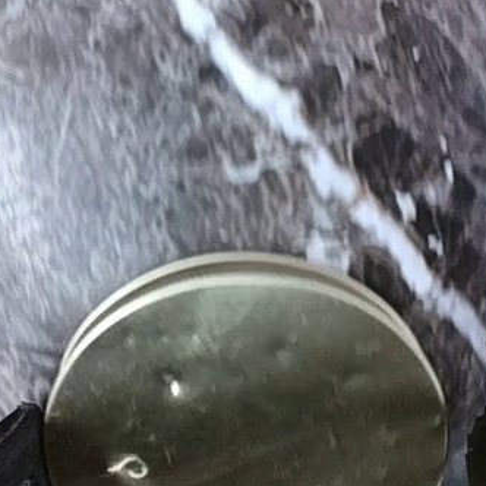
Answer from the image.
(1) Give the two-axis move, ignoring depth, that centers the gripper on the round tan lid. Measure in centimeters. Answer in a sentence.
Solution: The horizontal and vertical correction to target the round tan lid is 0.3 centimetres left and 1.6 centimetres up.
